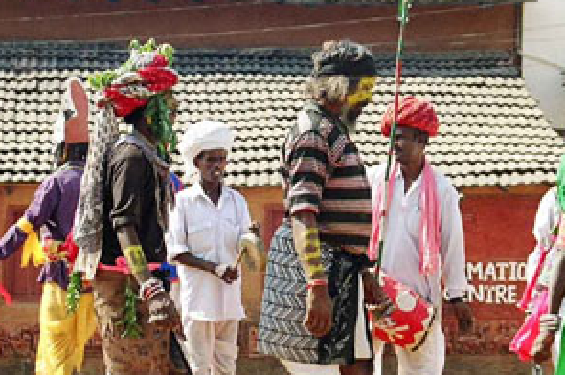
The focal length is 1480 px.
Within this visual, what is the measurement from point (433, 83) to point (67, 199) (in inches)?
350

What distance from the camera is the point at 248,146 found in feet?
55.0

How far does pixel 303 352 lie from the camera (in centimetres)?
679

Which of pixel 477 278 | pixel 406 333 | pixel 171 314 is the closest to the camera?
pixel 171 314

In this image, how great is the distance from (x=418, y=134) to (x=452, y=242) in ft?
2.46

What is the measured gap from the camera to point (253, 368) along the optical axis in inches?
625

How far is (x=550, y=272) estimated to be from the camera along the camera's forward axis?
7409mm

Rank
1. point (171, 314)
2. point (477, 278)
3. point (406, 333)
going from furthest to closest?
point (477, 278), point (406, 333), point (171, 314)

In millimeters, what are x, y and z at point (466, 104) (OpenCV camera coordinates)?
(2206, -999, 17855)

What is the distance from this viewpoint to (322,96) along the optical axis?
7.04 metres

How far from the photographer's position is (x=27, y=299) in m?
16.1

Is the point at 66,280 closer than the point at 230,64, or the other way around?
the point at 66,280

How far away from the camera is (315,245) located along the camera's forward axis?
21.9 ft

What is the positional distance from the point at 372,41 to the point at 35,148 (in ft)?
16.9

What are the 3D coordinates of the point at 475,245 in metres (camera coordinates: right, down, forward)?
(2.13, 0.64, 16.37)

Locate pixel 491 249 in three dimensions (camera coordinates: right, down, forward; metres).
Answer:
(2.30, 0.69, 16.37)

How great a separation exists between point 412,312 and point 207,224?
1530mm

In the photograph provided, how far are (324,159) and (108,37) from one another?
41.2ft

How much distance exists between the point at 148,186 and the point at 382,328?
2.80 metres

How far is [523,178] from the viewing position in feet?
52.7

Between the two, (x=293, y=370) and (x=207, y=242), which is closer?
(x=293, y=370)

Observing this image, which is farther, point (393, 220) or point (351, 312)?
point (393, 220)

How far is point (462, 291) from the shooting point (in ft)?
31.0
